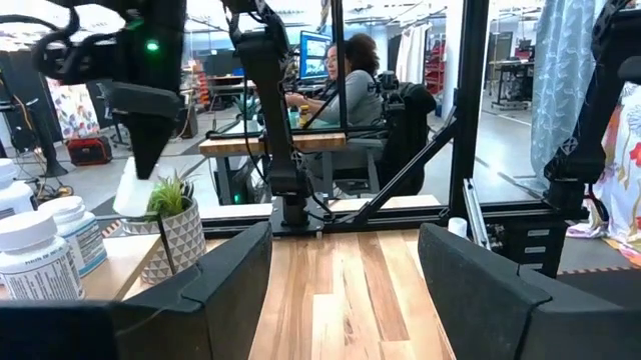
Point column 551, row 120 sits 260 centimetres from the camera.
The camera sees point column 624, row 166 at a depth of 208 centimetres.
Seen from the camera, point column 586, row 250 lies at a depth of 210 centimetres.
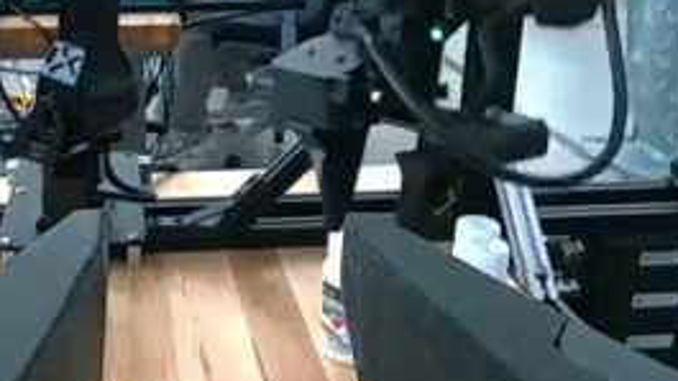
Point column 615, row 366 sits 7 centimetres from the camera.
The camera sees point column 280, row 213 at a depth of 77 centimetres.
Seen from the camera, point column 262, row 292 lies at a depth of 69 centimetres.
